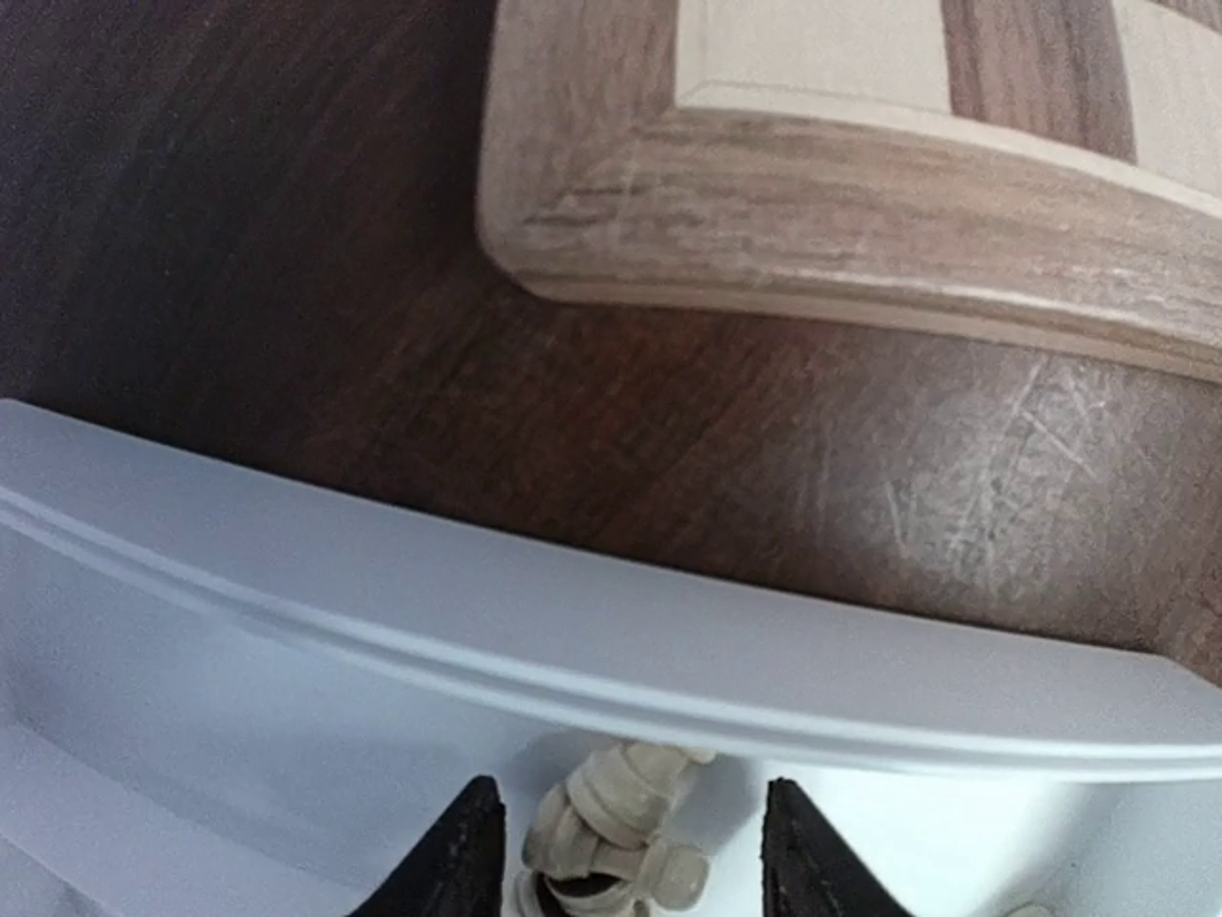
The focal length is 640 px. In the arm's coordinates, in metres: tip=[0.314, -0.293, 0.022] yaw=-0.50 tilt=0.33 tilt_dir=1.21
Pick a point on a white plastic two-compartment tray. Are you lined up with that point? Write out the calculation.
White plastic two-compartment tray: pixel (260, 669)
Going straight down, the gripper lands at: (636, 811)
Offset right in the picture ≈ -0.067 m
Offset up in the picture ≈ 0.017 m
Picture right, in the arm's axes = (cos(yaw), sin(yaw)) = (cos(-0.50), sin(-0.50)) = (0.878, -0.479)
Picture up, in the arm's axes = (-sin(yaw), cos(yaw)) = (0.479, 0.878)
Move = offset right × picture right + offset up × picture up = -0.067 × (0.878, -0.479) + 0.017 × (0.479, 0.878) = (-0.051, 0.047) m
Target = tip + move = (0.314, -0.293) + (-0.051, 0.047) = (0.263, -0.246) m
Length of the move = √((-0.051)² + 0.047²) = 0.069 m
Lined up (within 0.02 m)? 0.069 ≥ 0.02, so no
